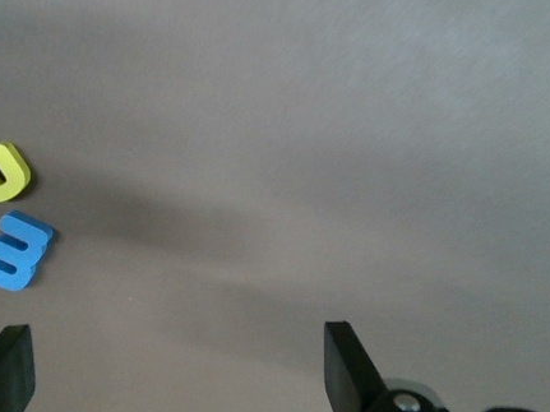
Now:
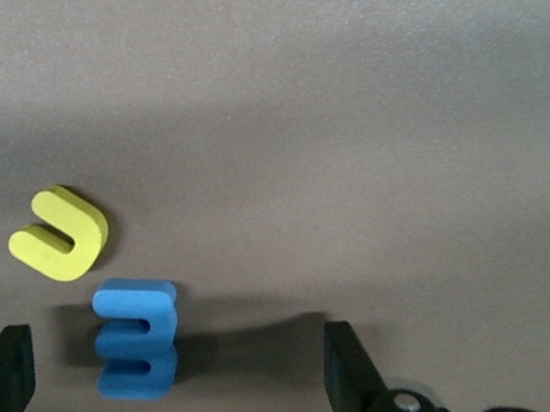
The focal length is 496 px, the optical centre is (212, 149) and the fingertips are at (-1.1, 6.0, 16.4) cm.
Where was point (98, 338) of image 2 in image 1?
out of view
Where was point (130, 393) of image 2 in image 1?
out of view
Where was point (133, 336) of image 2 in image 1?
[14, 249]
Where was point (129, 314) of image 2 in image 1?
[18, 236]
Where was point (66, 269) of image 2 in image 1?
out of view
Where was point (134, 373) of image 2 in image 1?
[5, 270]
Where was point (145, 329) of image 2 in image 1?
[24, 248]
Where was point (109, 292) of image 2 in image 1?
[12, 218]
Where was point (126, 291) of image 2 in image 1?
[23, 222]
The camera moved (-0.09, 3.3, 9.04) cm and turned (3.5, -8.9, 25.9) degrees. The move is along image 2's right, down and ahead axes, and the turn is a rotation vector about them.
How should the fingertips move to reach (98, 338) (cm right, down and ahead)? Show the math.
Match in image 1: out of view, so can't triangulate
Estimated depth: about 15.1 cm
Right of the camera = (x - centre x) * depth / focal length = (98 - 212) * 15.1 / 496 = -3.5 cm
Down from the camera = (y - centre y) * depth / focal length = (338 - 149) * 15.1 / 496 = 5.8 cm
Offset = (right, down, depth) - fingertips = (-3.5, 5.8, 15.1) - (-1.1, 6.0, 16.4) = (-2.4, -0.2, -1.3) cm
Between the fingers? maybe
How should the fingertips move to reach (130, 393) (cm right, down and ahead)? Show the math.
Match in image 1: out of view, so can't triangulate
Estimated depth: about 15.2 cm
Right of the camera = (x - centre x) * depth / focal length = (130 - 212) * 15.2 / 496 = -2.5 cm
Down from the camera = (y - centre y) * depth / focal length = (393 - 149) * 15.2 / 496 = 7.5 cm
Offset = (right, down, depth) - fingertips = (-2.5, 7.5, 15.2) - (-1.1, 6.0, 16.4) = (-1.4, 1.5, -1.2) cm
Between the fingers? maybe
